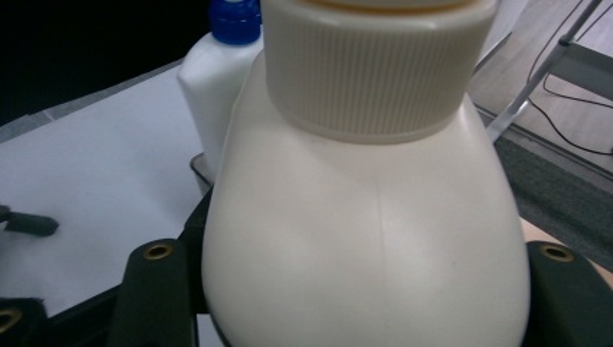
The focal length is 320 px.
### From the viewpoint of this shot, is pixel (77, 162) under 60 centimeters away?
yep

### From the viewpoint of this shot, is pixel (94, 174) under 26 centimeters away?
nope

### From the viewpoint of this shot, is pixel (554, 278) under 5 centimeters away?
nope

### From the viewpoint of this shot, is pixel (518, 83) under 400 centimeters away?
yep

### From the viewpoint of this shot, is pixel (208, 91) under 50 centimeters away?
yep

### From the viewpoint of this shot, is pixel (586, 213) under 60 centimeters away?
nope

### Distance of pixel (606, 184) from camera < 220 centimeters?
yep

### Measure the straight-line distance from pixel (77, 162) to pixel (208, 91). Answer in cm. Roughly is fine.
29 centimeters

